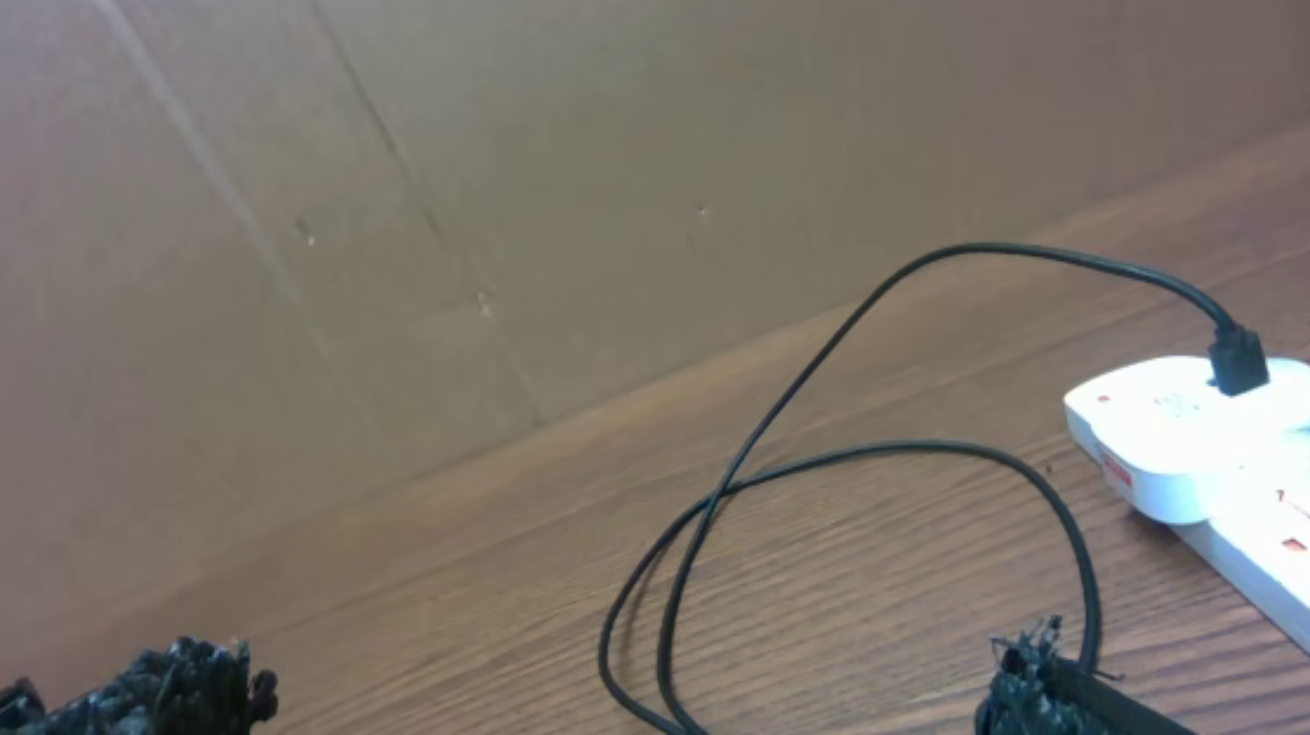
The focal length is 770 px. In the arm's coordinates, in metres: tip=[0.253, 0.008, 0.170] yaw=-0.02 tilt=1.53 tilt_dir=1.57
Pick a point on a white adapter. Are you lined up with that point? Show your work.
White adapter: at (1245, 467)
Spot straight below the gripper: below the image
Gap right in the image ≈ 0.165 m
Gap up in the image ≈ 0.154 m
Image right, in the arm's axes = (cos(yaw), sin(yaw)) = (cos(-0.02), sin(-0.02)) = (1.000, -0.020)
Image up, in the arm's axes = (-sin(yaw), cos(yaw)) = (0.020, 1.000)
Move = gap right * image right + gap up * image up = 0.165 * (1.000, -0.020) + 0.154 * (0.020, 1.000) = (0.168, 0.151) m
Target = tip + move = (0.253, 0.008) + (0.168, 0.151) = (0.421, 0.159) m
Length of the move = sqrt(0.168^2 + 0.151^2) = 0.226 m
Lined up (within 0.02 m)? 0.226 >= 0.02, so no
